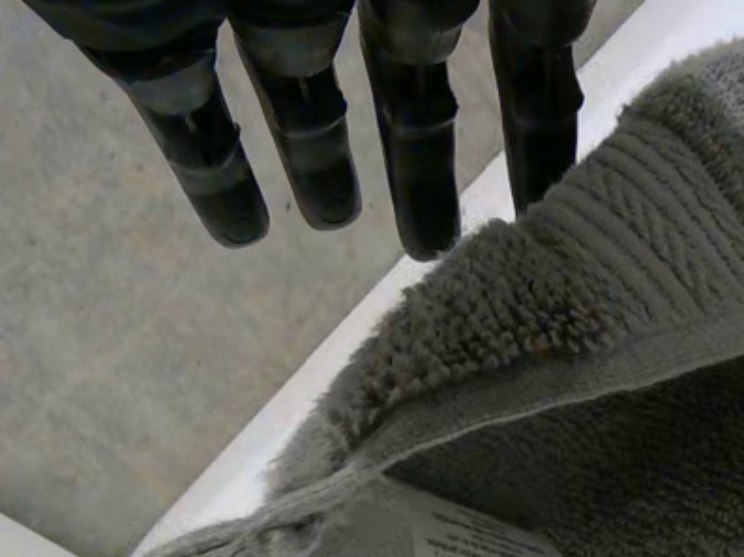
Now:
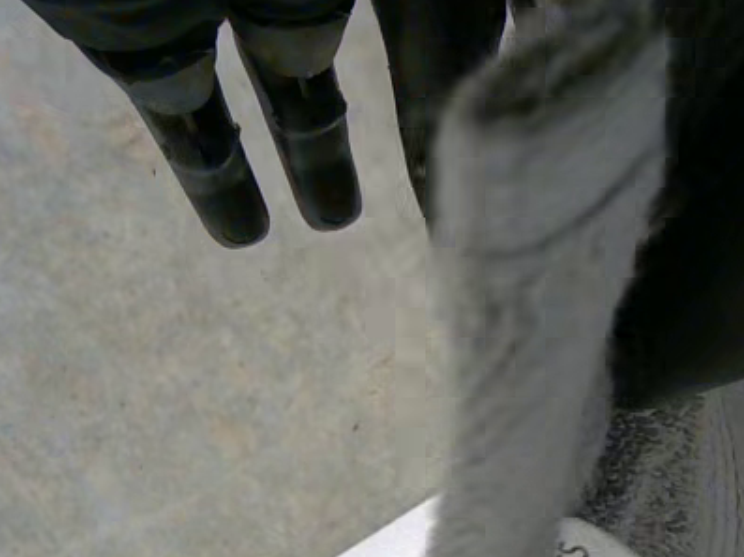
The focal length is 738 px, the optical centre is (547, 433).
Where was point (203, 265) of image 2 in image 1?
[49, 59]
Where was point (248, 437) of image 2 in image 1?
[179, 248]
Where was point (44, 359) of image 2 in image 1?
out of view
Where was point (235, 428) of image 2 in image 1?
[161, 241]
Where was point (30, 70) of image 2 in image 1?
out of view
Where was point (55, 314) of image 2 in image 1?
out of view
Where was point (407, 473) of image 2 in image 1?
[361, 246]
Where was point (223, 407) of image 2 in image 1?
[140, 221]
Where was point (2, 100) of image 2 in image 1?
out of view
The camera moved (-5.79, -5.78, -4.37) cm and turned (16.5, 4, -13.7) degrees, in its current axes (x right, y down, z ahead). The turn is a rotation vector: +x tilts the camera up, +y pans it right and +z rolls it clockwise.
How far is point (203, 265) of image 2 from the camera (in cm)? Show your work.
Match in image 1: (49, 59)
Lens distortion: small
Corrected for the turn = (49, 59) rotated by (-16.5, -4, 13.7) degrees = (108, 185)
Shift in x = 108 - 203 = -95 px
Pixels from centre = 108 - 547 = -439 px
Depth = (focal length * move right - pixels from centre * move ahead) / shift = (738 * (-5.79) - (-439) * (-4.37)) / (-95) = (-4273.02 - 1918.43) / (-95) = -6191.45 / (-95) = 65.2 cm
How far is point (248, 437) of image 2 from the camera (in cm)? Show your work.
Match in image 1: (179, 248)
Lens distortion: small
Corrected for the turn = (179, 248) rotated by (-16.5, -4, 13.7) degrees = (161, 373)
Shift in x = 161 - 248 = -87 px
Pixels from centre = 161 - 547 = -386 px
Depth = (focal length * move right - pixels from centre * move ahead) / shift = (738 * (-5.79) - (-386) * (-4.37)) / (-87) = (-4273.02 - 1686.82) / (-87) = -5959.84 / (-87) = 68.5 cm
